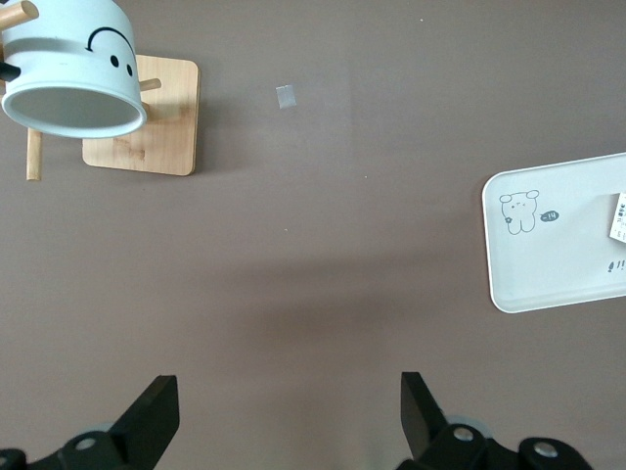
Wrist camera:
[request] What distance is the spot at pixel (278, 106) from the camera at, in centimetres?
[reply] 54.4
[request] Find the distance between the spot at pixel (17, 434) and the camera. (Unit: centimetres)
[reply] 62.3
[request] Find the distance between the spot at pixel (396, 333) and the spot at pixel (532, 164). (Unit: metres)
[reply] 0.326
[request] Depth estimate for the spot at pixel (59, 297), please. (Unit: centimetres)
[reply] 58.9
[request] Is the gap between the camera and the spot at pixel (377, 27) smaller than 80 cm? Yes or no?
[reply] Yes.
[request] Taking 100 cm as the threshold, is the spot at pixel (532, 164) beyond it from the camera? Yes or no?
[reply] No.
